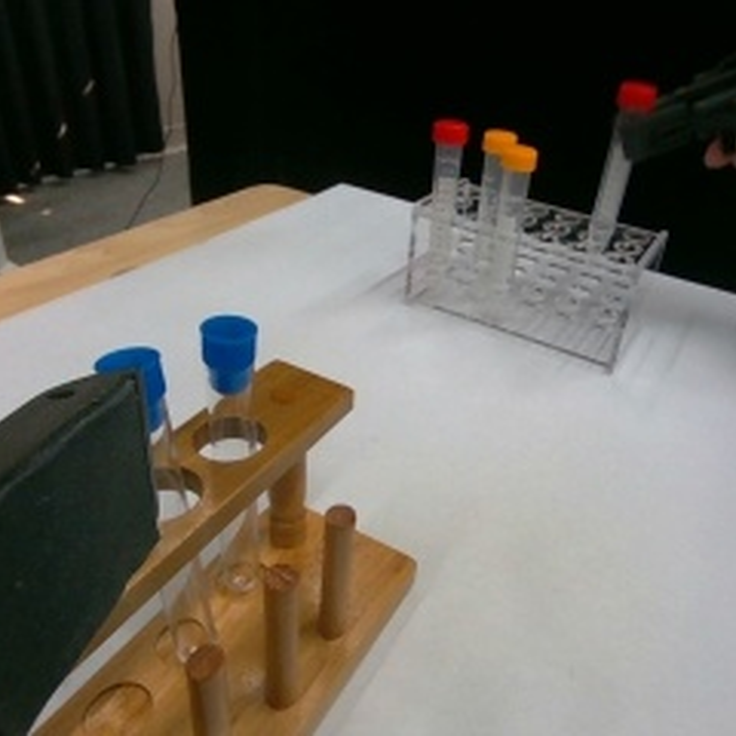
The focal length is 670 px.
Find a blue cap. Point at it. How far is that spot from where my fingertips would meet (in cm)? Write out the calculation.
Where the fingertips would meet: pixel (478, 407), depth ≈ 11.2 cm
Blue cap: pixel (228, 329), depth ≈ 19.3 cm
Ahead = object depth - fingertip depth = 19.3 - 11.2 = 8.1 cm
Right of the fingertips ≈ -6.5 cm
Down from the fingertips ≈ -1.8 cm
Total distance = √(ahead² + right² + down²) = √(8.1² + (-6.5)² + (-1.8)²) = 10.5 cm
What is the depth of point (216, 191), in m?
1.583
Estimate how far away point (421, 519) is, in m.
0.305
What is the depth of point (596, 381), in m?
0.419
